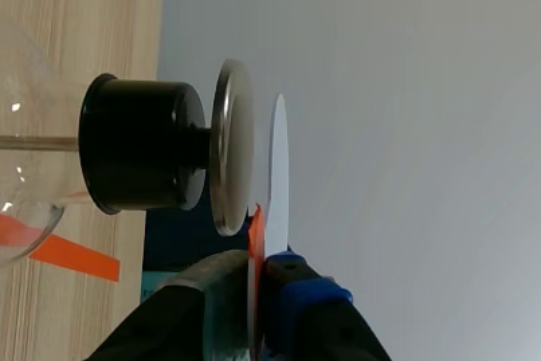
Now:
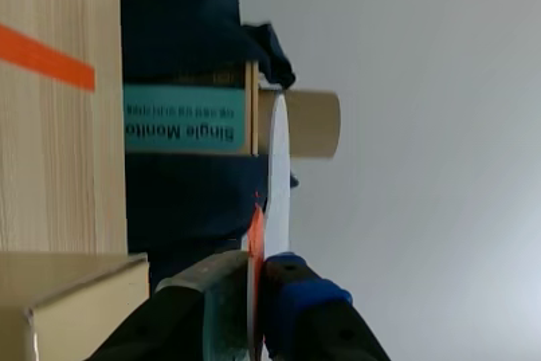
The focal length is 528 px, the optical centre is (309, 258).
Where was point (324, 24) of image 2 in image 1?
[322, 211]
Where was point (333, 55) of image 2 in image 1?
[330, 237]
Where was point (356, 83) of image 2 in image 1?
[352, 261]
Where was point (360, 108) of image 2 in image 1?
[356, 283]
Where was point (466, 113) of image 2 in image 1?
[456, 287]
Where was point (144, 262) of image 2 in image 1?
out of view
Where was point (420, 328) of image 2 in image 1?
out of view
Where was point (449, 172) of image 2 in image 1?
[444, 342]
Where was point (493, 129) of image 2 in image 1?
[482, 301]
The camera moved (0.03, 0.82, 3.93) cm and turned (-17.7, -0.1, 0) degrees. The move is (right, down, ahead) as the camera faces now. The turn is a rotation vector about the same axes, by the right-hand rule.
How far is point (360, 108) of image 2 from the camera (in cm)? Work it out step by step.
Same point in image 1: (356, 283)
Lens distortion: small
With the camera's turn undone = (356, 283) rotated by (17.7, 0.1, 0) degrees = (359, 117)
Shift in y = 117 - 108 = 9 px, too small to triangulate
Depth by eye: about 107.3 cm
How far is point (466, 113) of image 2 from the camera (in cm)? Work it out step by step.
Same point in image 1: (456, 287)
Lens distortion: small
With the camera's turn undone = (456, 287) rotated by (17.7, 0.1, 0) degrees = (462, 121)
Shift in y = 121 - 113 = 8 px, too small to triangulate
Depth by eye: about 107.9 cm
